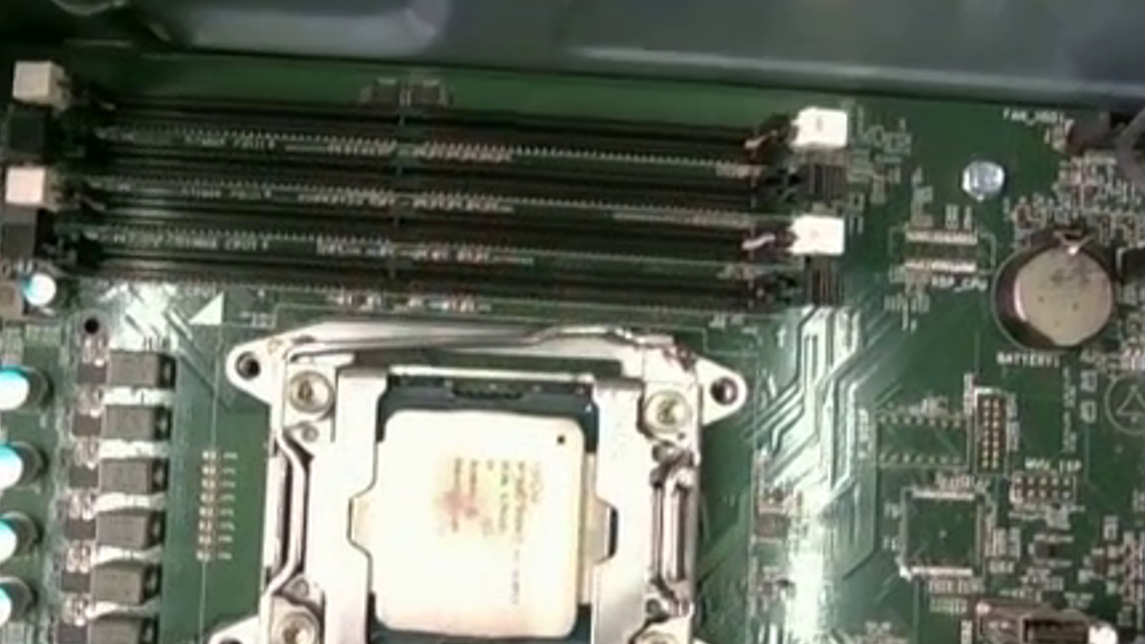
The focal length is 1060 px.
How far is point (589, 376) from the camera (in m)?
0.205
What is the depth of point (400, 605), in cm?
19.9
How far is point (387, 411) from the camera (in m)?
0.204
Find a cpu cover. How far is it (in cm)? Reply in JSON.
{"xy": [334, 509], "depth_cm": 20.1}
